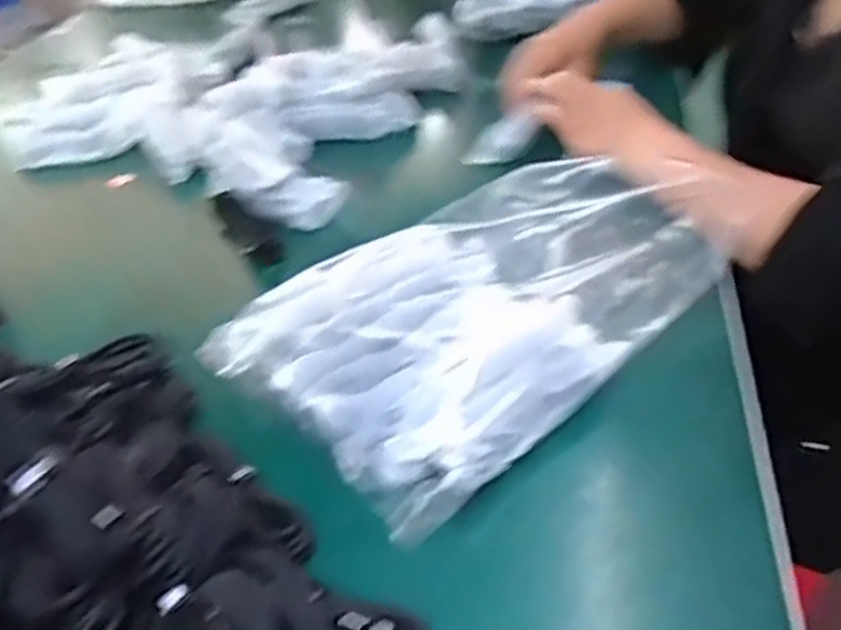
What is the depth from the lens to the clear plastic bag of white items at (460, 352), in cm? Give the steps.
Edges: (340, 478), (660, 206)
Physical span parallel to the image plane ≈ 28.4 cm
Span in the image = √((660 − 340)² + (478 − 206)²) = 420 px
Focal length ≈ 770 px
Distance from the camera = focal length × physical span ÷ span in the image = 770 × 28.4 ÷ 420 = 52.1 cm
